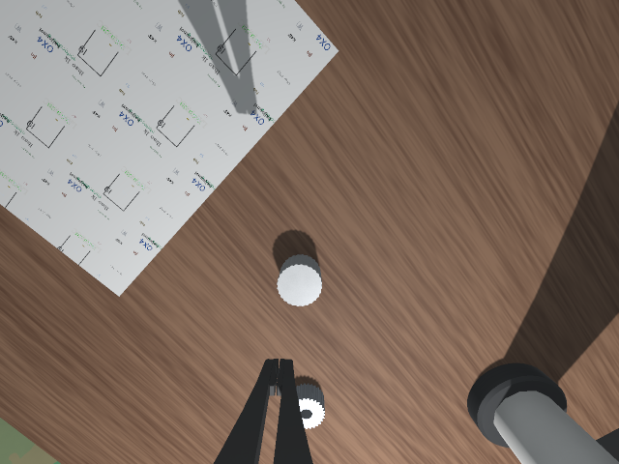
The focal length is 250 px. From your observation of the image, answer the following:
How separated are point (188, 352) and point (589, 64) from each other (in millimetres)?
438

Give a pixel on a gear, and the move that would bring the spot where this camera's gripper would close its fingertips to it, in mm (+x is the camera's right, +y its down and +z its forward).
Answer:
(312, 402), offset (17, 109, 135)

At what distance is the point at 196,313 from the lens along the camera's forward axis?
0.251 m

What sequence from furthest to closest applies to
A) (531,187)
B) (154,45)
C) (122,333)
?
(122,333), (531,187), (154,45)

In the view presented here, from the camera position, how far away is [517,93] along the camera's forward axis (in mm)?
207

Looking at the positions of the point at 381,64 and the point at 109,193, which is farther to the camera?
the point at 109,193

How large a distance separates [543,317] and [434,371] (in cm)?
11.9

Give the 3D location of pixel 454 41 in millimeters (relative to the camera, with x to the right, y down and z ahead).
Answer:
(114, -150, 199)

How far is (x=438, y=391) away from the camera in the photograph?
27.1 cm

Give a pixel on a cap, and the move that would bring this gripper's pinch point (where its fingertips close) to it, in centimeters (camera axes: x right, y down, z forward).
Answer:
(300, 280), offset (0.6, -1.9, 9.7)

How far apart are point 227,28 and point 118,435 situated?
424 mm

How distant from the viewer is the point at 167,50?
0.200 meters

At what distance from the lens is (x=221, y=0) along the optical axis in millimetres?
192

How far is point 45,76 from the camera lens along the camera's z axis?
204 millimetres

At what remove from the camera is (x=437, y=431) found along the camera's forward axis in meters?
0.283

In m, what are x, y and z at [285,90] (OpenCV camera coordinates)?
(-0.019, -0.116, 0.206)

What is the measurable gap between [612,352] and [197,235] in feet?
1.425

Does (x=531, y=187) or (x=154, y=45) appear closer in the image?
(x=154, y=45)

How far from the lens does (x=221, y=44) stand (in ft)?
0.653
